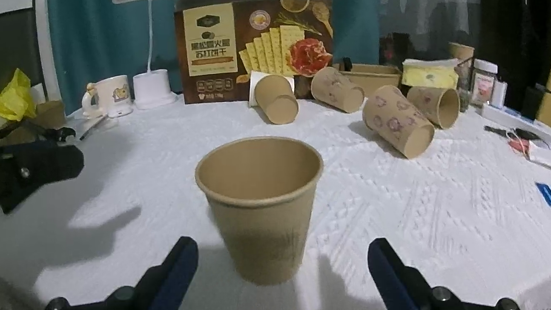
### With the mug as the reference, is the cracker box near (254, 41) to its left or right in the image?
right

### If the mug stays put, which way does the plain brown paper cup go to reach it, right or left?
left

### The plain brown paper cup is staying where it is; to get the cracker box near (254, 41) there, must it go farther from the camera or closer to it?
closer

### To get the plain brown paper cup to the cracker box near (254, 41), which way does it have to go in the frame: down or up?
up

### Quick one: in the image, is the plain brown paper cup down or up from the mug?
down

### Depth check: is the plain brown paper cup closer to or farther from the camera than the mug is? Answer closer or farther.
closer

